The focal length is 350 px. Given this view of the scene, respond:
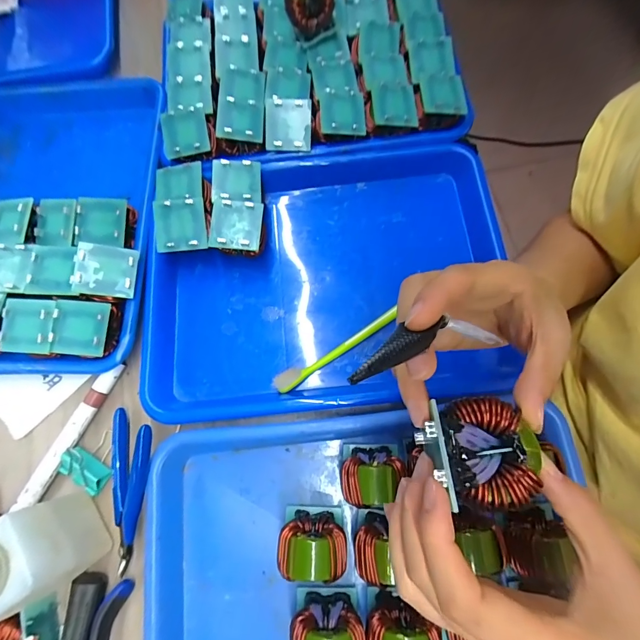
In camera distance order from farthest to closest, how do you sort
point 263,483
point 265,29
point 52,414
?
point 265,29
point 52,414
point 263,483

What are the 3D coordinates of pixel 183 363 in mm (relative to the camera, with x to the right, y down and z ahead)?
(-126, 40, 325)

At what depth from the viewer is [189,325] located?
33.6 cm

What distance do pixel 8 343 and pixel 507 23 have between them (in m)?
0.667

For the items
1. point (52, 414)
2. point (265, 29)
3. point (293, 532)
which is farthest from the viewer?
point (265, 29)

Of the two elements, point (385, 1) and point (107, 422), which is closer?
point (107, 422)

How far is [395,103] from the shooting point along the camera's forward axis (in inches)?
13.89

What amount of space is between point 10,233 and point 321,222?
29.2 centimetres

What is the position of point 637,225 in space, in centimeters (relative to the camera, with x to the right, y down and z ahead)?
(22.7, -6.8, 25.2)

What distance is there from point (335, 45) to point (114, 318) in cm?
37.3

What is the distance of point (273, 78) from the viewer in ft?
1.256

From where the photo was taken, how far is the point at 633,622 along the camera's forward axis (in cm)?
13.0

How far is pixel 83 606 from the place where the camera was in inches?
10.34

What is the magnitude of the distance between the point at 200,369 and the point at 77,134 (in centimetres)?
34.4

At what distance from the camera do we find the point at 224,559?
0.919ft

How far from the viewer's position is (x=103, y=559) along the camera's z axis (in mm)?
286

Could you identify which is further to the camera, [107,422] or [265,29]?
[265,29]

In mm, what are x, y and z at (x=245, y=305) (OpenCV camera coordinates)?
(-73, -14, 343)

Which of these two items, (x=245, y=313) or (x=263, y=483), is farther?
(x=245, y=313)

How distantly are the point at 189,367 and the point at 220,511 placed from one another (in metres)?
0.125

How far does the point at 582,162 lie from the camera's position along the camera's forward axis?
295 mm

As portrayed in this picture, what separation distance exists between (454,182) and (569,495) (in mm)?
320

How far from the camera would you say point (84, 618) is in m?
0.261
